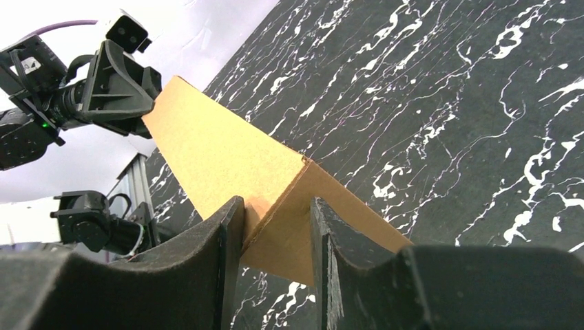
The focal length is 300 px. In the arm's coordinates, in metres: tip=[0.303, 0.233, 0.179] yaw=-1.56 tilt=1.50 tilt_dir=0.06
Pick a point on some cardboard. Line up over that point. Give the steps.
Cardboard: pixel (228, 161)
Going straight down, the gripper lands at: (276, 203)
Offset right in the image ≈ -0.031 m
Offset up in the image ≈ 0.034 m
Image right, in the arm's axes = (cos(yaw), sin(yaw)) = (cos(-1.56), sin(-1.56)) = (0.011, -1.000)
Image up, in the arm's axes = (-sin(yaw), cos(yaw)) = (1.000, 0.011)
Move = offset right * image right + offset up * image up = -0.031 * (0.011, -1.000) + 0.034 * (1.000, 0.011) = (0.034, 0.031) m
Goal = tip + move = (0.303, 0.233) + (0.034, 0.031) = (0.337, 0.264) m
Distance to move = sqrt(0.034^2 + 0.031^2) = 0.046 m
Lined up to begin with (within 0.02 m)? 0.046 >= 0.02, so no
